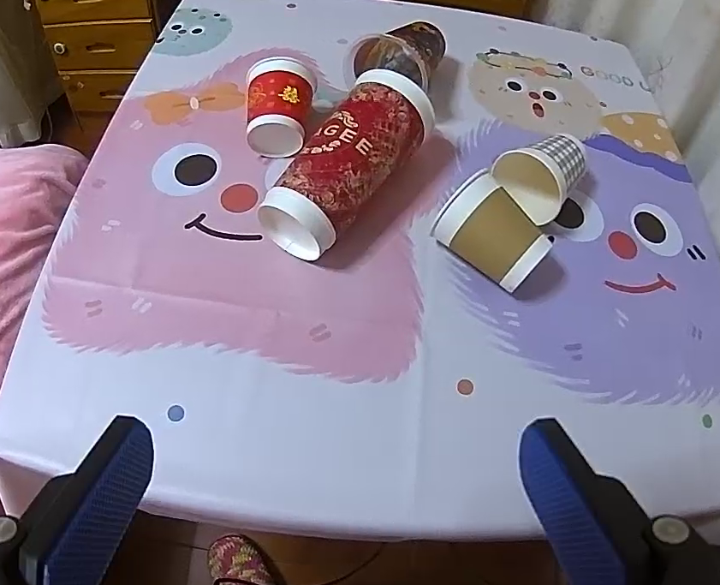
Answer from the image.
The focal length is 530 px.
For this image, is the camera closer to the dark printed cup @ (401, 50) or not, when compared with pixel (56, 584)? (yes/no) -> no
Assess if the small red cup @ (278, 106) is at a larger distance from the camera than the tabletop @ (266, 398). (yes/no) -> yes
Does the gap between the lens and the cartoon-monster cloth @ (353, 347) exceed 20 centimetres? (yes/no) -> yes
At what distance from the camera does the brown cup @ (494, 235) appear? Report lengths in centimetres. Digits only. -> 40.9
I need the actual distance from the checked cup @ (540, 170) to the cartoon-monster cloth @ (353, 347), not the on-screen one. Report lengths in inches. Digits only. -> 8.8
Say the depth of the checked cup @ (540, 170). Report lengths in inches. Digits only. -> 17.2
